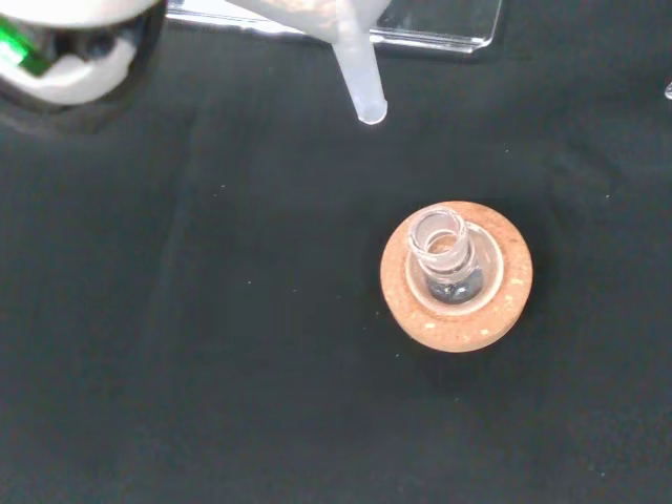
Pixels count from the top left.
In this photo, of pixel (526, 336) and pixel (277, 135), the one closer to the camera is pixel (526, 336).
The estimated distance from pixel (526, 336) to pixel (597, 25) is 199mm.
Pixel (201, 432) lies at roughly 364mm from the camera.
